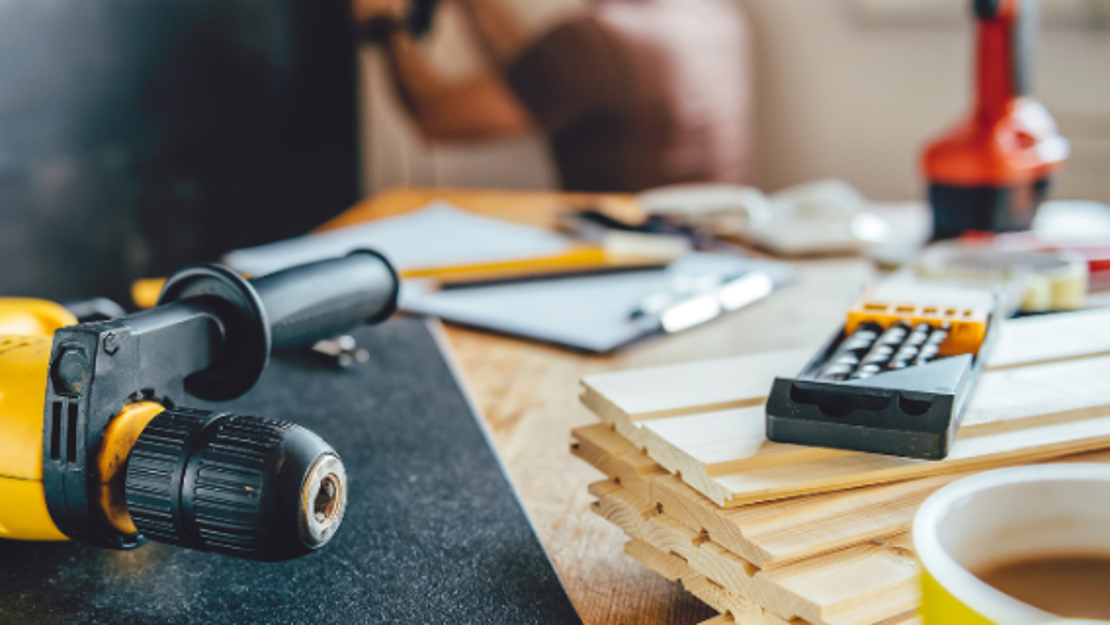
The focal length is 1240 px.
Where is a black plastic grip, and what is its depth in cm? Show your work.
Position in the image: (329, 297)
Opposite edges: (266, 311), (397, 280)
Size in pixels = sqrt((397 - 266)^2 + (311 - 280)^2) = 135 px
Real size: about 7.0 cm
Depth = focal length * real size / size in pixels = 1240 * 7.0 / 135 = 64.3 cm
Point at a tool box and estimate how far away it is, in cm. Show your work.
Position in the image: (890, 374)
Opposite edges: (772, 440), (999, 307)
Size in pixels = sqrt((999 - 772)^2 + (440 - 307)^2) = 263 px
Real size: about 10.6 cm
Depth = focal length * real size / size in pixels = 1240 * 10.6 / 263 = 50.0 cm
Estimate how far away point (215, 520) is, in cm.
46.7
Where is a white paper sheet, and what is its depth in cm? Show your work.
Position in the image: (577, 303)
Opposite edges: (405, 307), (792, 280)
Size in pixels = sqrt((792 - 405)^2 + (307 - 280)^2) = 388 px
Real size: about 27.1 cm
Depth = focal length * real size / size in pixels = 1240 * 27.1 / 388 = 86.6 cm
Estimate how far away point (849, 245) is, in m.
1.01
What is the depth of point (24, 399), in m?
0.50
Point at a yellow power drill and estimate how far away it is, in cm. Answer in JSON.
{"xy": [63, 415], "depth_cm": 48.3}
